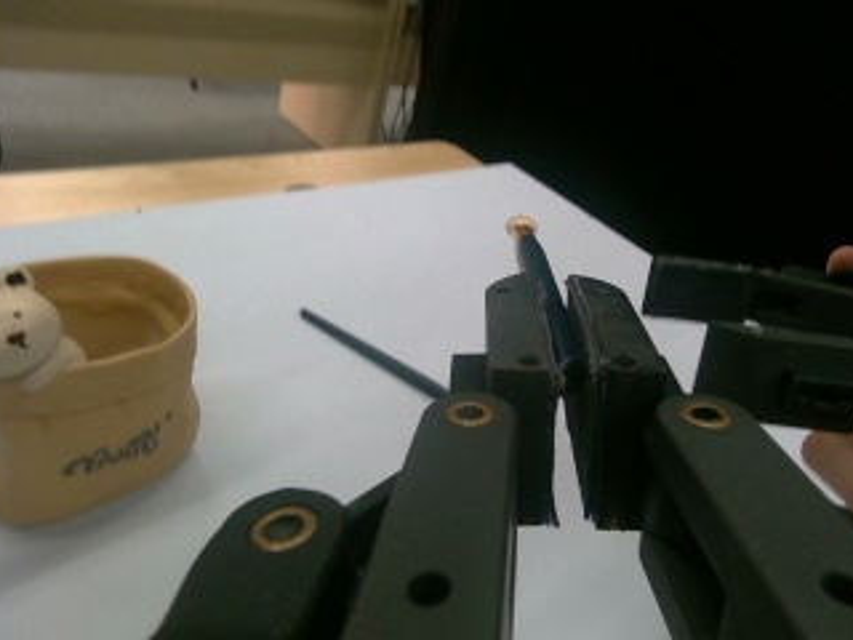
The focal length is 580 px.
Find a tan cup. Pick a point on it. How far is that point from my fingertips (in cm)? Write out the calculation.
Where the fingertips would meet: pixel (543, 330), depth ≈ 11.2 cm
Tan cup: pixel (54, 446), depth ≈ 19.8 cm
Ahead = object depth - fingertip depth = 19.8 - 11.2 = 8.6 cm
Right of the fingertips ≈ -16.1 cm
Down from the fingertips ≈ 4.2 cm
Total distance = √(ahead² + right² + down²) = √(8.6² + (-16.1)² + 4.2²) = 18.7 cm
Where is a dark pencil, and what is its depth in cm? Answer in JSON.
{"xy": [385, 361], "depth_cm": 34.2}
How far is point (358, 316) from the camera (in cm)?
37.5
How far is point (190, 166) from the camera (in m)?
0.498
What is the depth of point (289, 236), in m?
0.424
